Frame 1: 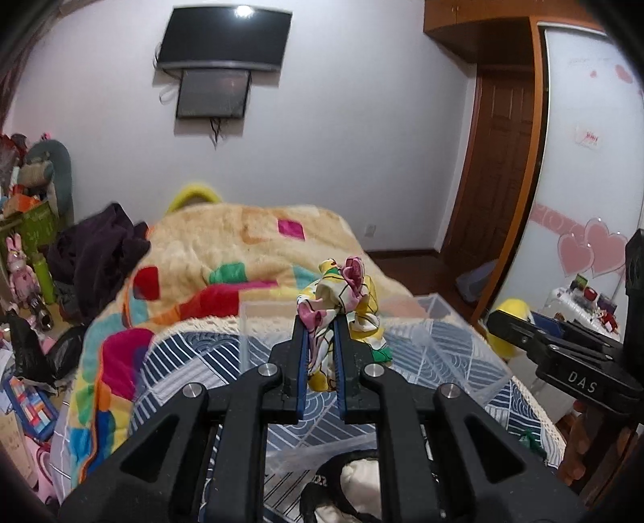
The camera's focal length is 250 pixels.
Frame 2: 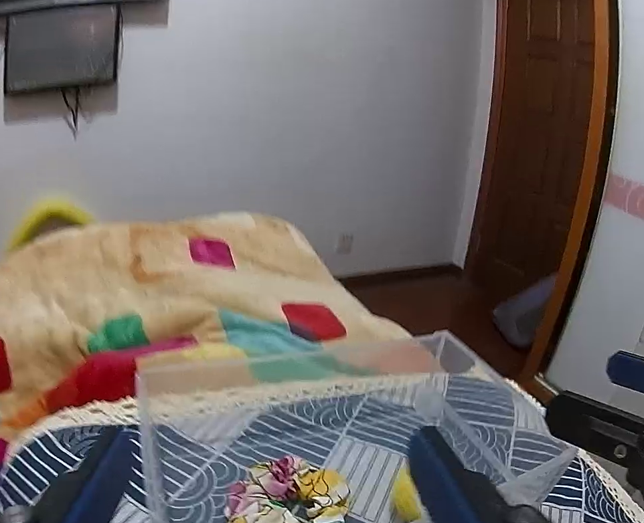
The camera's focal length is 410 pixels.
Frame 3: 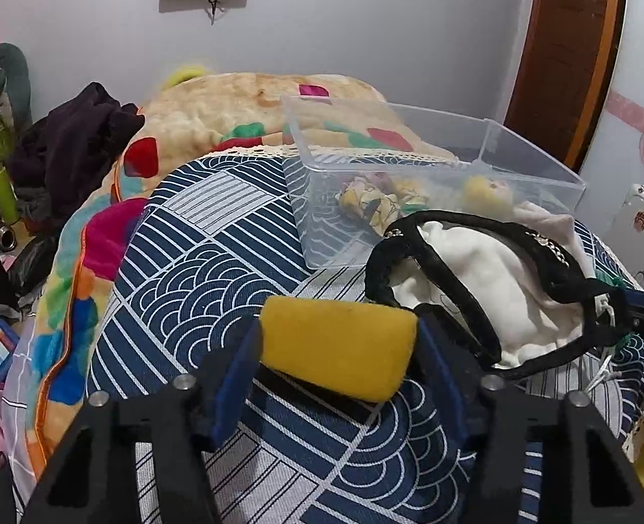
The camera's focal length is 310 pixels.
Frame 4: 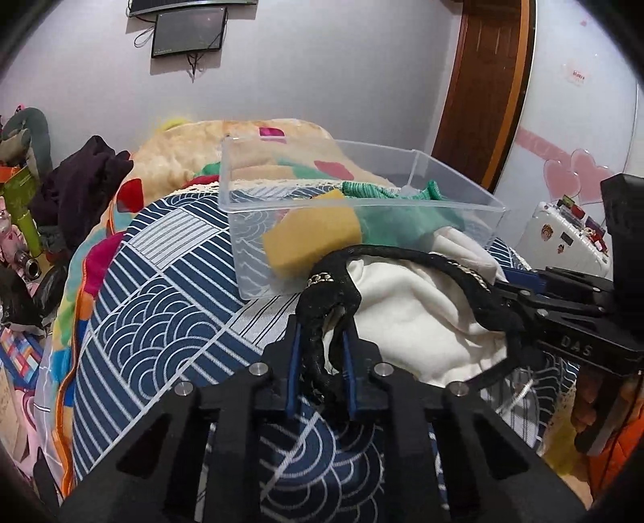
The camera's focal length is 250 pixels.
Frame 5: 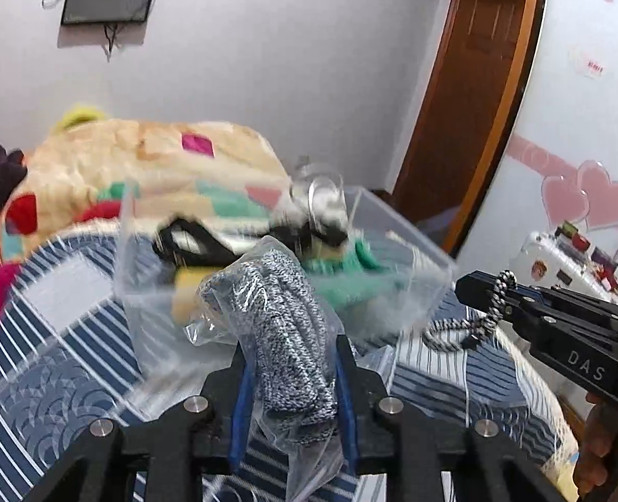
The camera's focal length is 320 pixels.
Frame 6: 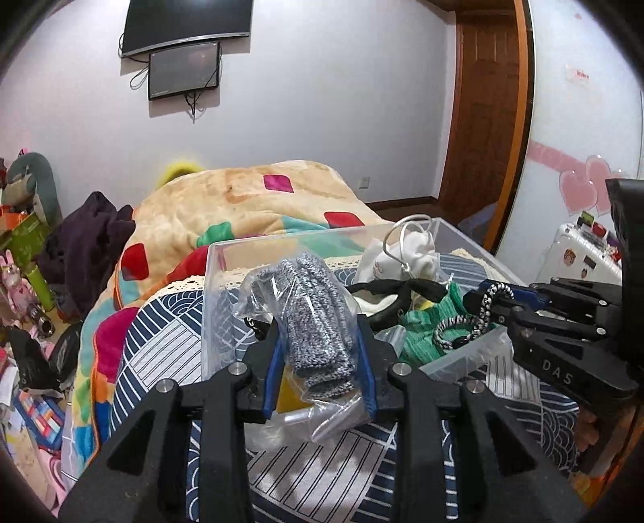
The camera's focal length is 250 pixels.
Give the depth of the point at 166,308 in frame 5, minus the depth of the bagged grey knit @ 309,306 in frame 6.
3.2 centimeters

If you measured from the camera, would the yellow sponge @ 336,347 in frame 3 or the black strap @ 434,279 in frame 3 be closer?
the yellow sponge

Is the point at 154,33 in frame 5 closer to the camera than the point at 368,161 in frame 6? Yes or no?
yes

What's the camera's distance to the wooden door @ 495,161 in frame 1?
approx. 156.0 centimeters

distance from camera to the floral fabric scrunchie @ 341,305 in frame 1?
approx. 11.6 centimeters

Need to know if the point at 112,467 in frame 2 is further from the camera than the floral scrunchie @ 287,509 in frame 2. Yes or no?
no

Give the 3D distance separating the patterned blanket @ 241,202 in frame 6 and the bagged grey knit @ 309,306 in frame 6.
approx. 54.6 centimeters

